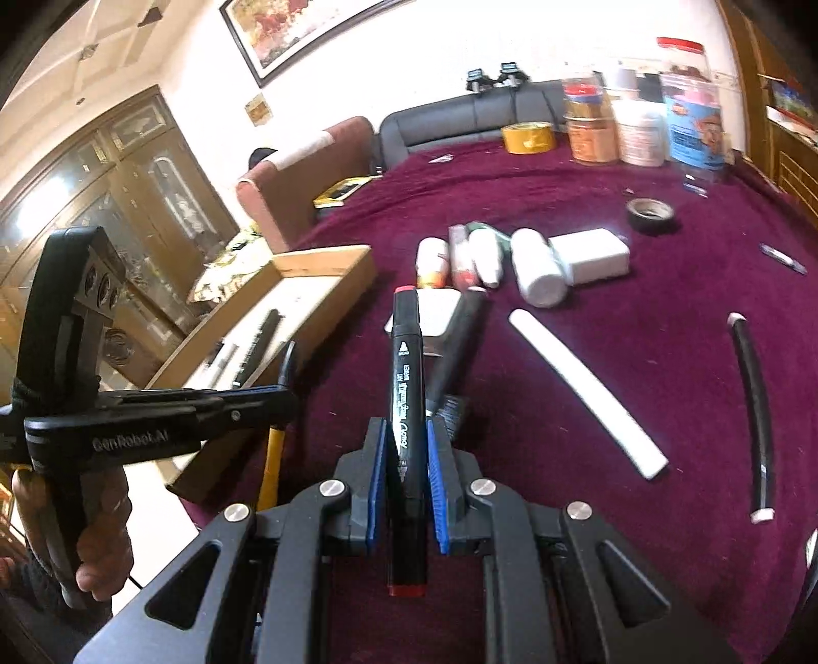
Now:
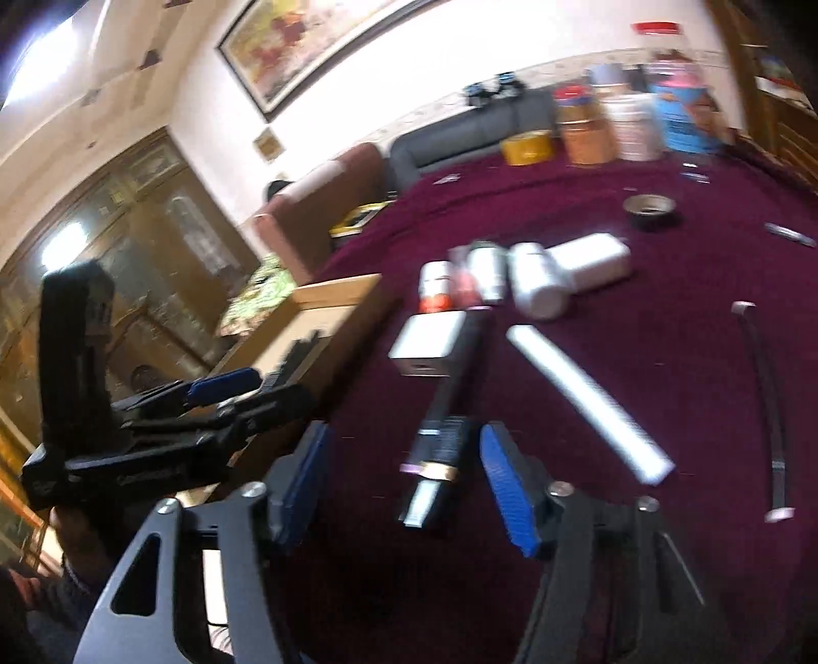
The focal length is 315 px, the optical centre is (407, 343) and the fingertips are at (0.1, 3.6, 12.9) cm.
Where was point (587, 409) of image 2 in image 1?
[585, 399]
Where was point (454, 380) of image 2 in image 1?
[449, 360]
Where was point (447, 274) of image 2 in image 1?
[441, 252]
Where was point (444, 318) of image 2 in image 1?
[439, 296]
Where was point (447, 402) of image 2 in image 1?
[443, 382]
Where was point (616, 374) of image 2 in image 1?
[613, 368]
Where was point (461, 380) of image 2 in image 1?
[457, 361]
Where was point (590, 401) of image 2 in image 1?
[588, 391]
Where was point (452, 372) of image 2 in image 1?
[446, 352]
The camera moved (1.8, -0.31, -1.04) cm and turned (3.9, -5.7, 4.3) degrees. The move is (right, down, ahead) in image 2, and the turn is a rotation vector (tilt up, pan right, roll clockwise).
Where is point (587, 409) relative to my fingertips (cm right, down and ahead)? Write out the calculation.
In image 1: (585, 399)
Lens distortion: large, but it mostly cancels out here
With the camera's turn undone = (585, 399) rotated by (-3.9, 5.7, -4.3) degrees = (637, 410)
Parallax in x = 637 - 587 = 50 px
Pixels from centre = 637 - 407 = 230 px
Depth = (focal length * move right - pixels from centre * move ahead) / parallax = (315 * 1.8 - 230 * (-1.04)) / 50 = (567 - (-239.2)) / 50 = 806.2 / 50 = 16.1 cm
Right of the camera: about 10.6 cm
Down from the camera: about 3.9 cm
Offset = (right, down, depth) - fingertips = (10.6, 3.9, 16.1) - (0.1, 3.6, 12.9) = (10.5, 0.3, 3.2) cm
Between the fingers? no
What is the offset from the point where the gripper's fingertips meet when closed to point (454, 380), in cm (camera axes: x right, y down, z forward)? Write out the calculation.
In image 1: (449, 360)
Lens distortion: small
With the camera's turn undone = (449, 360) rotated by (-3.9, 5.7, -4.3) degrees = (484, 378)
Parallax in x = 484 - 454 = 30 px
Pixels from centre = 484 - 407 = 77 px
Depth = (focal length * move right - pixels from centre * move ahead) / parallax = (315 * 1.8 - 77 * (-1.04)) / 30 = (567 - (-80.08)) / 30 = 647.08 / 30 = 21.6 cm
Right of the camera = (x - centre x) * depth / focal length = (454 - 407) * 21.6 / 315 = 3.2 cm
Down from the camera = (y - centre y) * depth / focal length = (380 - 343) * 21.6 / 315 = 2.5 cm
Offset = (right, down, depth) - fingertips = (3.2, 2.5, 21.6) - (0.1, 3.6, 12.9) = (3.1, -1.1, 8.7) cm
Between the fingers? no
